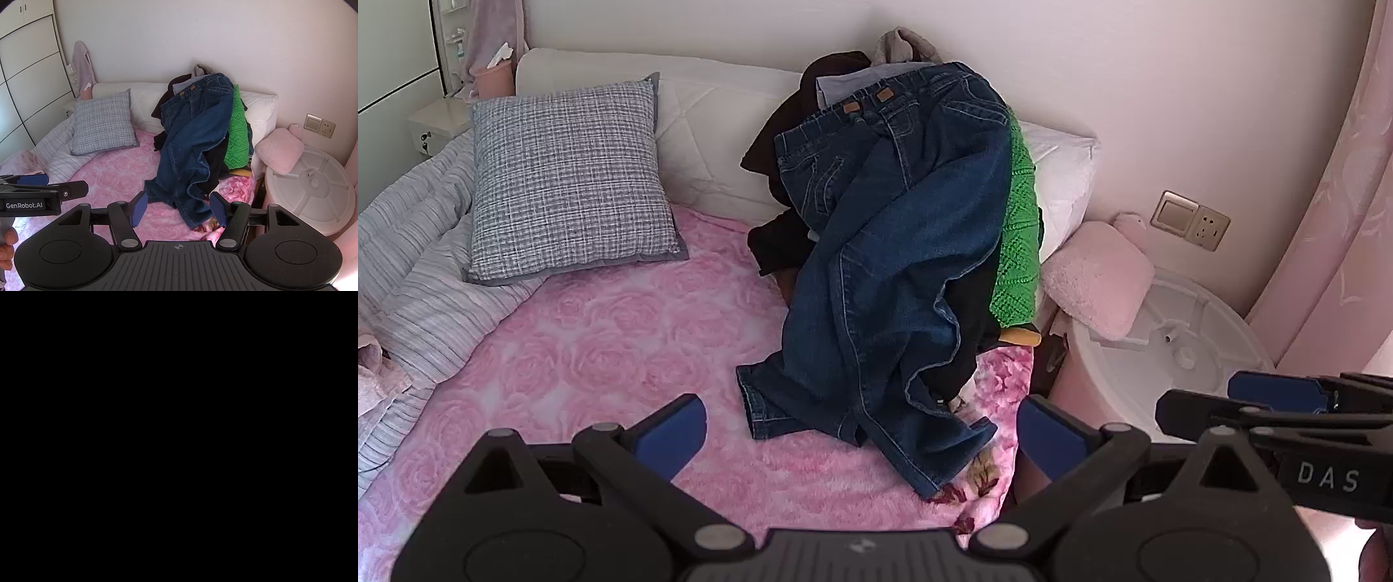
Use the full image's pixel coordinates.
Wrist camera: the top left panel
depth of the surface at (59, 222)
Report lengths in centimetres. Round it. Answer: 6 cm
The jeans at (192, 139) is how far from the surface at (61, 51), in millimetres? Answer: 2119 mm
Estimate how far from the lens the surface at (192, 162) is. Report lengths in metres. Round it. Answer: 0.59 m
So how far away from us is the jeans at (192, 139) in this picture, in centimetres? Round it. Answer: 59 cm
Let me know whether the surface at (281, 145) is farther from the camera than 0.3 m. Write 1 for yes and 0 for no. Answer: 1
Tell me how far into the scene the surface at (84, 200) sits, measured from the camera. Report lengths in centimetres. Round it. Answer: 76 cm
